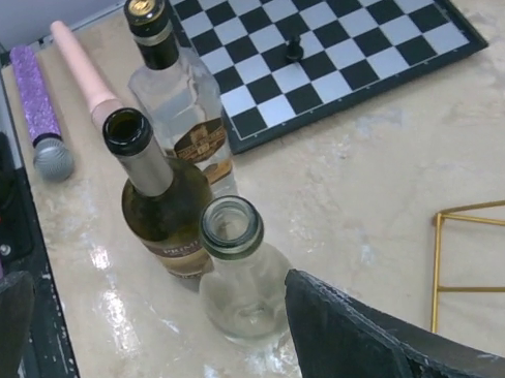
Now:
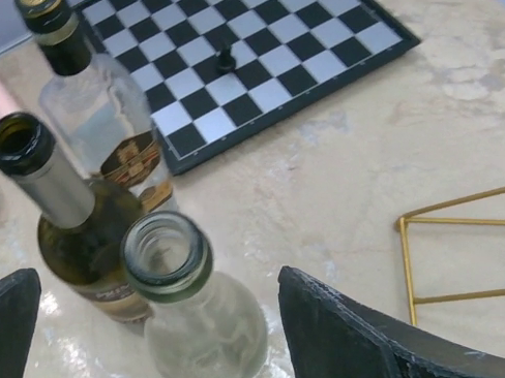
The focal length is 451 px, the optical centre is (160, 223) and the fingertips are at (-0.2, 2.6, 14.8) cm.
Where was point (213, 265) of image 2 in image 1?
[263, 238]
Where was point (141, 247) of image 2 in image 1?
[213, 218]
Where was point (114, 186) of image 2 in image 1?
[185, 163]
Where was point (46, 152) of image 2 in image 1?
[146, 140]
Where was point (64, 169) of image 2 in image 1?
[155, 154]
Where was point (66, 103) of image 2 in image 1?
[149, 88]
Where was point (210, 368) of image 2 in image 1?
[248, 321]
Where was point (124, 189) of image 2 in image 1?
[192, 164]
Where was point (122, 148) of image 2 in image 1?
[194, 130]
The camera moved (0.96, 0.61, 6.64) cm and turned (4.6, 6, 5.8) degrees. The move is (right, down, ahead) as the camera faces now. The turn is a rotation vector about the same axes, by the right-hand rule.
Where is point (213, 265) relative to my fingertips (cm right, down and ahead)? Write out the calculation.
In image 1: (263, 238)
Lens distortion: small
With the camera's turn undone = (263, 238) rotated by (-4.6, -6, -5.8) degrees = (218, 266)
Parallax in x = 218 - 213 = 5 px, too small to triangulate
Depth by eye: about 16.1 cm
Right of the camera = (x - centre x) * depth / focal length = (213 - 160) * 16.1 / 451 = 1.9 cm
Down from the camera = (y - centre y) * depth / focal length = (265 - 223) * 16.1 / 451 = 1.5 cm
Offset = (right, down, depth) - fingertips = (1.9, 1.5, 16.1) - (-0.2, 2.6, 14.8) = (2.1, -1.1, 1.3) cm
If I closed now, would that point be between the fingertips? no
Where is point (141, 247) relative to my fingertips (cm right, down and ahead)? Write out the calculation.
In image 1: (213, 218)
Lens distortion: small
With the camera's turn undone = (213, 218) rotated by (-4.6, -6, -5.8) degrees = (167, 251)
Parallax in x = 167 - 141 = 26 px
Pixels from centre = 167 - 160 = 7 px
Depth = (focal length * move right - pixels from centre * move ahead) / parallax = (451 * 0.96 - 7 * 6.64) / 26 = (432.96 - 46.48) / 26 = 386.48 / 26 = 14.9 cm
Right of the camera = (x - centre x) * depth / focal length = (141 - 160) * 14.9 / 451 = -0.6 cm
Down from the camera = (y - centre y) * depth / focal length = (247 - 223) * 14.9 / 451 = 0.8 cm
Offset = (right, down, depth) - fingertips = (-0.6, 0.8, 14.9) - (-0.2, 2.6, 14.8) = (-0.4, -1.8, 0.1) cm
If I closed now, would that point be between the fingertips? maybe
